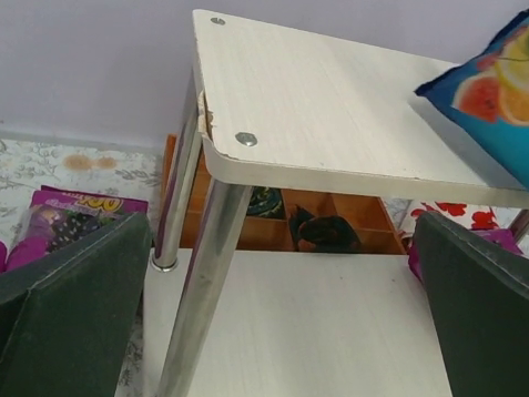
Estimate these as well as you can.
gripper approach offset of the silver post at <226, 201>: 69 mm
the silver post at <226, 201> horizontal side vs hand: left
